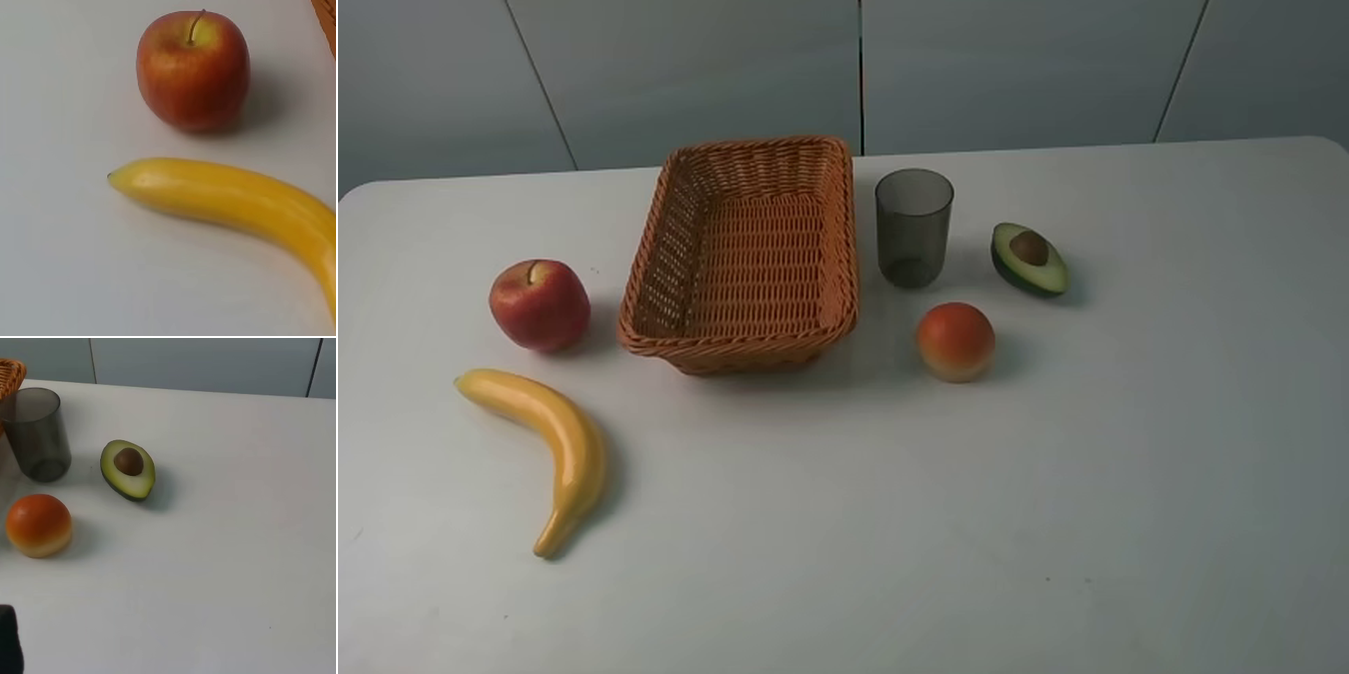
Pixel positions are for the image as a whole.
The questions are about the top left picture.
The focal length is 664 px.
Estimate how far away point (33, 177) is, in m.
0.459
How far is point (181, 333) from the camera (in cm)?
38.9
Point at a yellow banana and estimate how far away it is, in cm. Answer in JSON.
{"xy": [268, 218], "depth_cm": 40.8}
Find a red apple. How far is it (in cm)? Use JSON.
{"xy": [194, 72], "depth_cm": 43.0}
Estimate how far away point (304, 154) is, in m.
0.468
